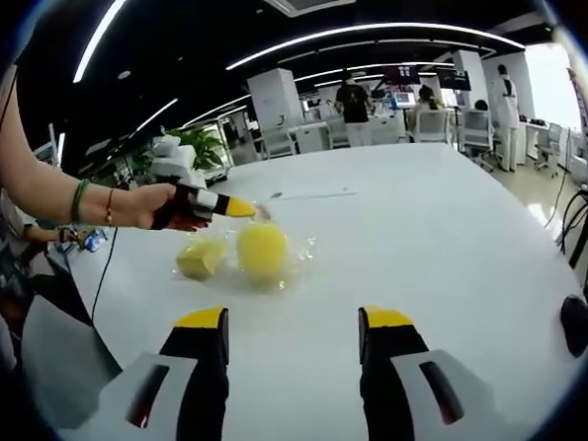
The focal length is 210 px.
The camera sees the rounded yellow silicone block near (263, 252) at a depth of 0.29 m.
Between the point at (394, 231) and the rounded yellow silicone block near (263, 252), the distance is 0.23 m.
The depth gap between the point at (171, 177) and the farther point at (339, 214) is 0.18 m.
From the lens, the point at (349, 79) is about 2.26 m away.
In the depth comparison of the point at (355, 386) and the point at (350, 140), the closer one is the point at (355, 386).
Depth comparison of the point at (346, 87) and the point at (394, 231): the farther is the point at (346, 87).
